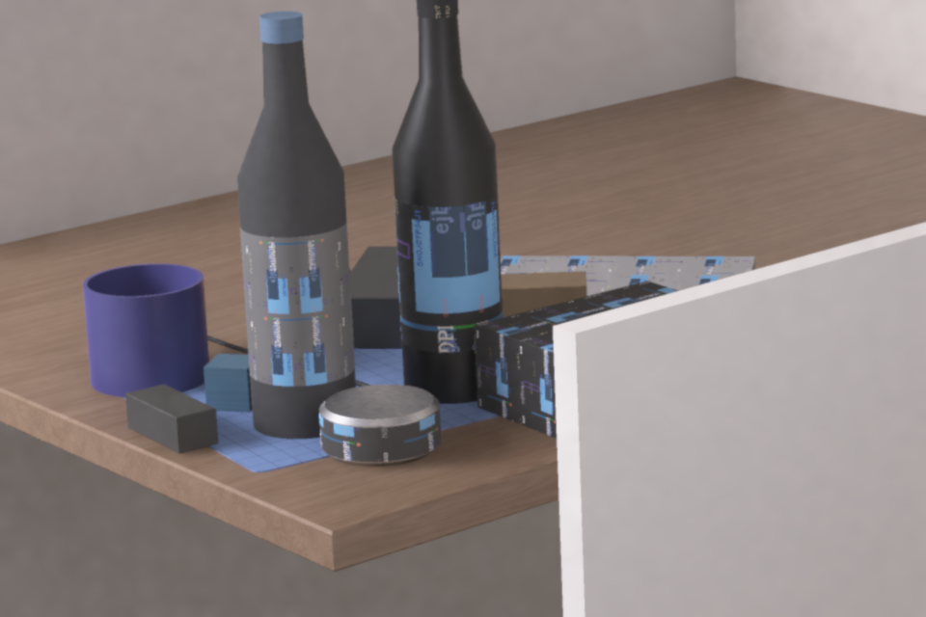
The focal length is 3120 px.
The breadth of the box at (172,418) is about 0.04m.
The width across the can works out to 0.08m.
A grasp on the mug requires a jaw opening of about 0.09m.
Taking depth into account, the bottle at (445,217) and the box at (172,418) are 0.25m apart.
